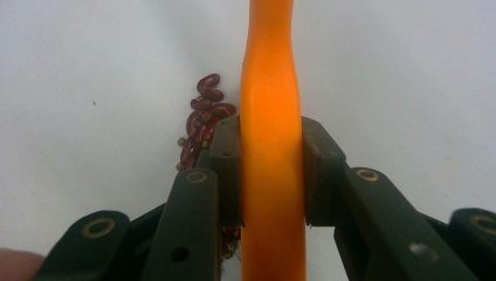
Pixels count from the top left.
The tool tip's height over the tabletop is 2.0in.
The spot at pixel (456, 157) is 0.0in above the tabletop.
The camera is 6.4in above the tabletop.
